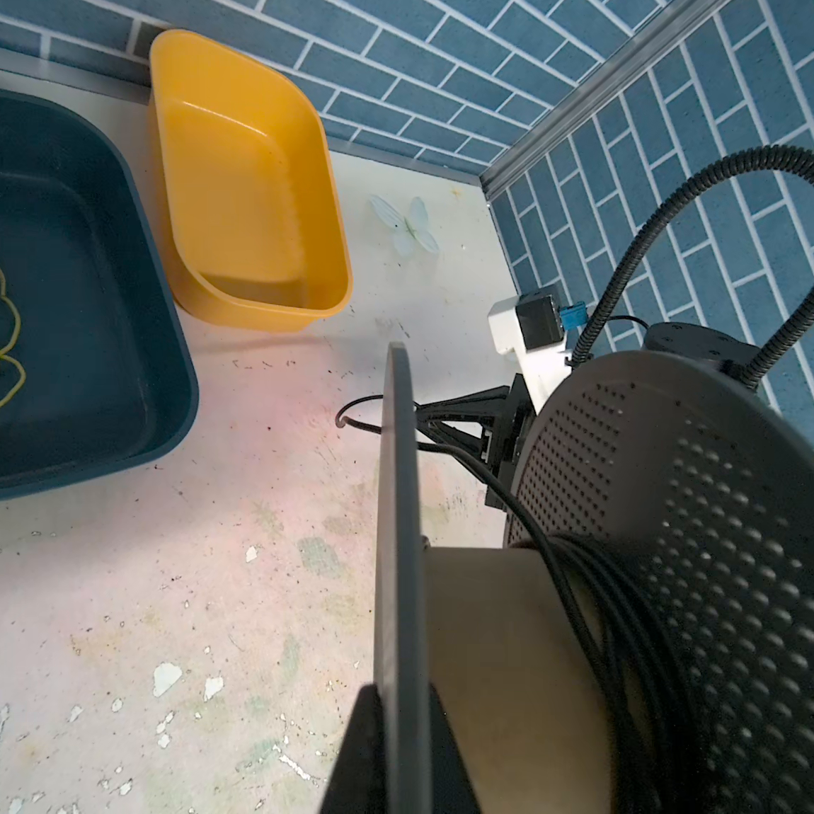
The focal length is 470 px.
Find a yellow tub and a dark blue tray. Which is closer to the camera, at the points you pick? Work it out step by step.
Yellow tub: at (258, 260), depth ~ 47.7 cm
Dark blue tray: at (8, 161), depth ~ 34.5 cm
Comparison: 34.5 < 47.7
Closer to the camera: dark blue tray
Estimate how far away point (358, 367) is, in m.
0.525
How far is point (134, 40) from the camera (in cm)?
42.9
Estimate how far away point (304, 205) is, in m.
0.510
